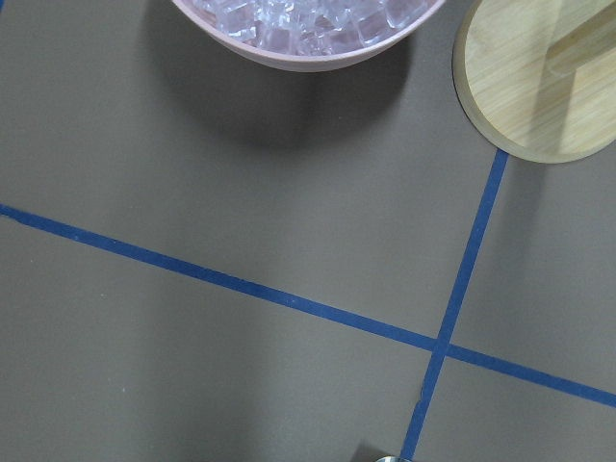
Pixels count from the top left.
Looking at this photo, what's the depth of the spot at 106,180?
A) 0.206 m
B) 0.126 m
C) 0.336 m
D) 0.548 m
C)
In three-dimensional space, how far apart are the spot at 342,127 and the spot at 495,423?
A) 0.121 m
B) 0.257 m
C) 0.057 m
B)
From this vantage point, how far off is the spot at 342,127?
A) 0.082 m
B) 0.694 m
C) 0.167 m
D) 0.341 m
D)
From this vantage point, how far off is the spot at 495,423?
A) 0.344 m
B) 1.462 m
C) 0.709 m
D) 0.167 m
A)
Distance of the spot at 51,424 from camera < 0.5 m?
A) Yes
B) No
A)
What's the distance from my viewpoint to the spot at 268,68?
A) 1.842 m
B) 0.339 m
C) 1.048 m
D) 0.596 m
B)
